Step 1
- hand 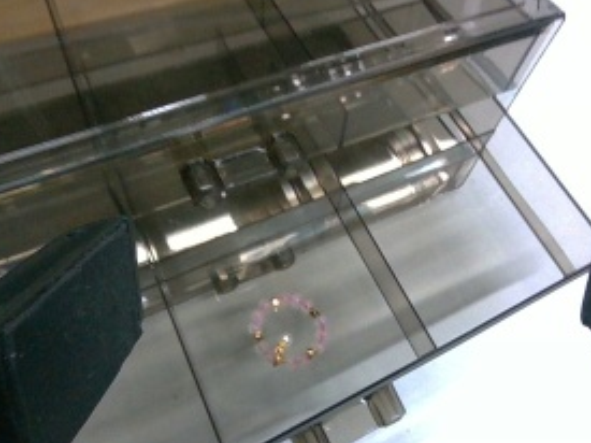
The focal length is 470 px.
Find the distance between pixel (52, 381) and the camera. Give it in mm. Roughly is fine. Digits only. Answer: 65
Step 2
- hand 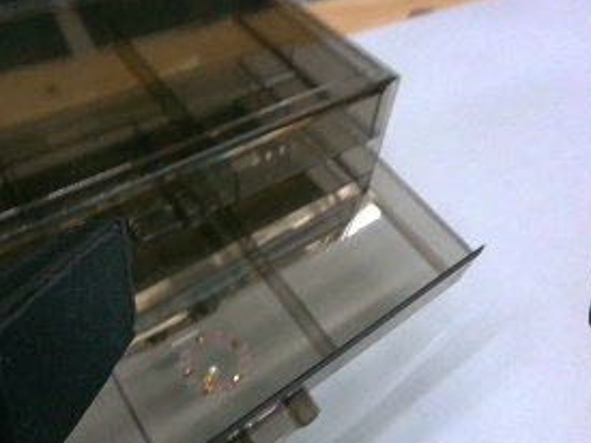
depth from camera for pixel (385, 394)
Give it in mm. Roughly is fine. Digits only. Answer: 219
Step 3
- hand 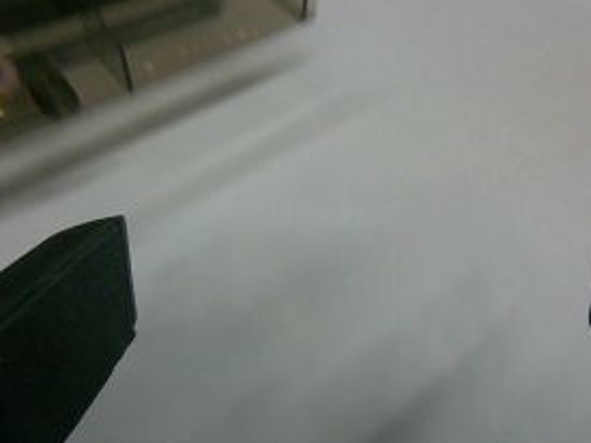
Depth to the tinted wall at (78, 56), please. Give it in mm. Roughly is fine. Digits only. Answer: 130
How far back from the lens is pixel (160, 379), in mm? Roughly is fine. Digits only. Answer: 133
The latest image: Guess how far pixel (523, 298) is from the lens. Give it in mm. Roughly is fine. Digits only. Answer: 154
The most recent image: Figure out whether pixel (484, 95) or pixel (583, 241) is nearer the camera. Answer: pixel (583, 241)
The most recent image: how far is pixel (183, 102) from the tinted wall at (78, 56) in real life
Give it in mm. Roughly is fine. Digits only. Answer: 68
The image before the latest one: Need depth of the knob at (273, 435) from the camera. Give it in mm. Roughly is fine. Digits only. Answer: 161
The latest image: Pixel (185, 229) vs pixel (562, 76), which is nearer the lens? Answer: pixel (185, 229)
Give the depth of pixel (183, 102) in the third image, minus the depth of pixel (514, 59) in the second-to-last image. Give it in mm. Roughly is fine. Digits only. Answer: -212
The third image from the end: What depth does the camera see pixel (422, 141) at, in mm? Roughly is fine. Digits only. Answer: 240
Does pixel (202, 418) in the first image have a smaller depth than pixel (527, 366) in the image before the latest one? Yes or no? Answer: Yes.
